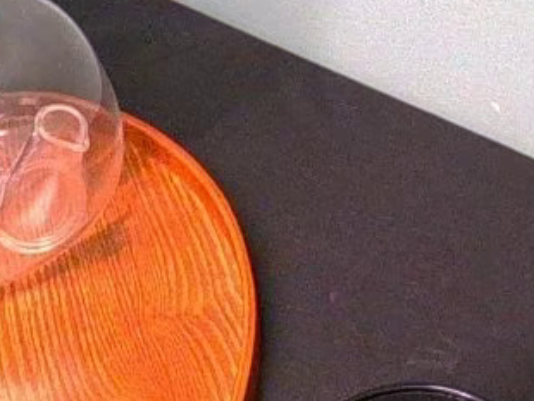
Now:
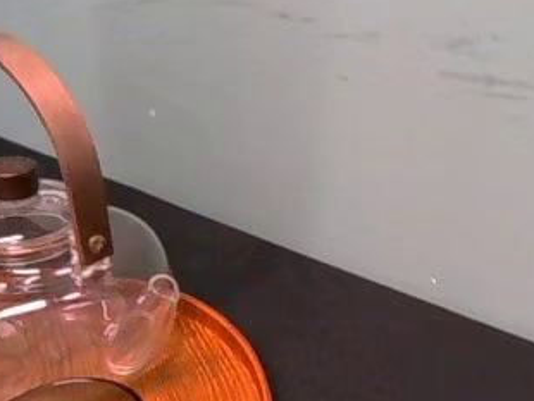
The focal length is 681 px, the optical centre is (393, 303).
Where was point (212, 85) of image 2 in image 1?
out of view
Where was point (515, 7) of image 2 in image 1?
out of view
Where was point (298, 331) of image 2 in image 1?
[304, 178]
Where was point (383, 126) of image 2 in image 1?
out of view
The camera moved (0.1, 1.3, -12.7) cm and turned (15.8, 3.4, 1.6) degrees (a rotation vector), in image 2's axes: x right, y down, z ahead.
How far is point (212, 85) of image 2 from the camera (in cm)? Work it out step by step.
Same point in image 1: out of view, so can't triangulate
Depth ≈ 53.3 cm
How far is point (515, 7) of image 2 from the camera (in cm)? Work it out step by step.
Same point in image 1: out of view, so can't triangulate
Depth ≈ 37.6 cm
